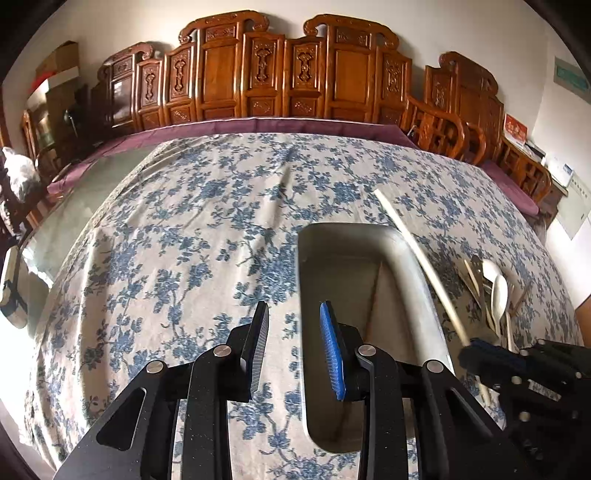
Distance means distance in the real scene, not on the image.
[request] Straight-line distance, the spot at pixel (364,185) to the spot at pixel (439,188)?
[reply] 19.9 centimetres.
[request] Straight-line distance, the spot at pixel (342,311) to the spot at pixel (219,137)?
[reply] 53.7 centimetres.
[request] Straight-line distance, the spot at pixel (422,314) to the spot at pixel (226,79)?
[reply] 132.2 centimetres.
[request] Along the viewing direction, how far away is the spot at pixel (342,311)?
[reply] 22.7 centimetres.
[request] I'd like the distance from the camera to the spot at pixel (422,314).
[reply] 18.6 centimetres.
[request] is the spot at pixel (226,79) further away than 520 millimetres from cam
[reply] Yes.
